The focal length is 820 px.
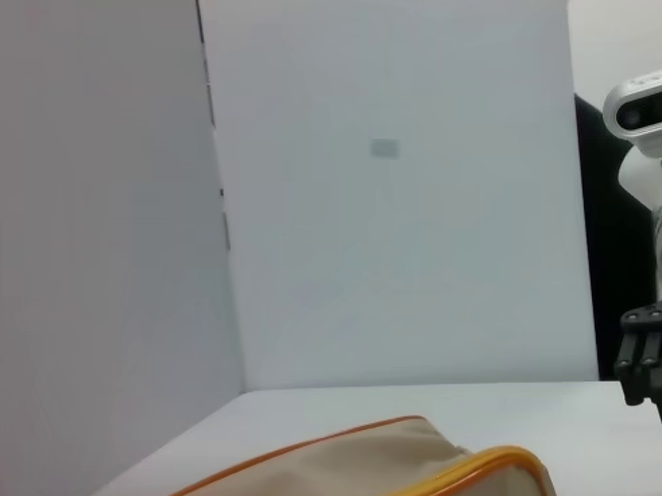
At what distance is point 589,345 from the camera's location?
0.91 m

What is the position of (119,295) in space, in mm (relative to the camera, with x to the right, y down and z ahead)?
(-199, 45, 784)

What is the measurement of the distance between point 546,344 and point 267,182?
37.0cm

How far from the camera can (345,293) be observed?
0.96 m

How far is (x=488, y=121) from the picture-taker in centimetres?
88.8

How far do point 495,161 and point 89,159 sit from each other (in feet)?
1.38

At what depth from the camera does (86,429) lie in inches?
28.39

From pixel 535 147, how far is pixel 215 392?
450 mm

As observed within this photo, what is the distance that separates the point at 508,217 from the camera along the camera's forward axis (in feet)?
2.93

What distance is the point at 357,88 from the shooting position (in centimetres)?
92.5

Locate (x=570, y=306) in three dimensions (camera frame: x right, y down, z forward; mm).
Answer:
(266, 65, 904)

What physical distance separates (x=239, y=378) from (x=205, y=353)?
0.264ft

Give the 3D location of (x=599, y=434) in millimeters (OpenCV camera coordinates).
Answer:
(233, 163, 710)

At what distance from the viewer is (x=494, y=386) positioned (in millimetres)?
898

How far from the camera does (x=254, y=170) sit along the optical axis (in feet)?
3.19

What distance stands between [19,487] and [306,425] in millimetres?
285

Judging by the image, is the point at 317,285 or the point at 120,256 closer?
the point at 120,256

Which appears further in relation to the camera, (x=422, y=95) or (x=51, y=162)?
(x=422, y=95)

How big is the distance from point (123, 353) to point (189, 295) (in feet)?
0.46

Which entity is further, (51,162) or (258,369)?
(258,369)

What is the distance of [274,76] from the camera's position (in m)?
0.95
